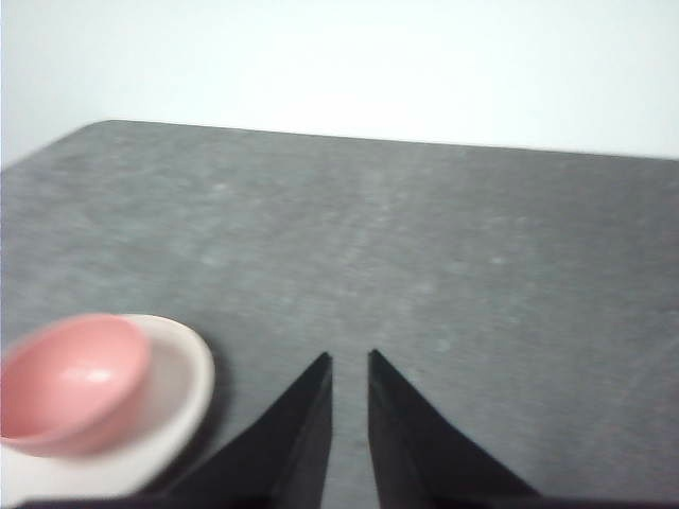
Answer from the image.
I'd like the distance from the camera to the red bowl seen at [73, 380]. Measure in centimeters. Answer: Approximately 41.3 cm
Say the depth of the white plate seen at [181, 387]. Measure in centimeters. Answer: Approximately 40.7 cm
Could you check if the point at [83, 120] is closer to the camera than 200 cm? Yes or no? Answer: Yes
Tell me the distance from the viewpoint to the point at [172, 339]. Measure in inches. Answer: Approximately 17.6 in
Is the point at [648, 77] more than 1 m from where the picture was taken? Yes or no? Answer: No
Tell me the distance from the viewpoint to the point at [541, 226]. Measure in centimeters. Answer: Approximately 56.4 cm
